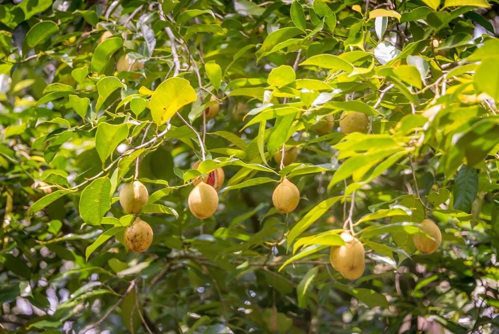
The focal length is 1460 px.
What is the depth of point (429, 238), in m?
2.537
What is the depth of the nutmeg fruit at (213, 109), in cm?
298.4
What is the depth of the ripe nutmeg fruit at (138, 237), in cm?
259.8
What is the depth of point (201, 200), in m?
2.594
